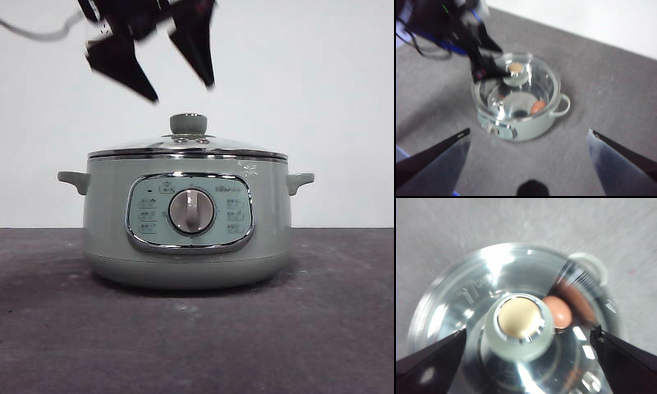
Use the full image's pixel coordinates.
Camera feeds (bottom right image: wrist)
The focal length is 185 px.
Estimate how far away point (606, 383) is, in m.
0.243
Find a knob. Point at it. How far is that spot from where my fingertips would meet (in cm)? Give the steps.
Where the fingertips would meet: at (529, 333), depth ≈ 13.3 cm
Knob: at (519, 319), depth ≈ 17.4 cm
Ahead = object depth − fingertip depth = 17.4 − 13.3 = 4.1 cm
Right of the fingertips ≈ -0.9 cm
Down from the fingertips ≈ -0.5 cm
Straight-line distance = √(ahead² + right² + down²) = √(4.1² + (-0.9)² + (-0.5)²) = 4.2 cm
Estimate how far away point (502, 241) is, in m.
0.433
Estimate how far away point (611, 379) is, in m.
0.108
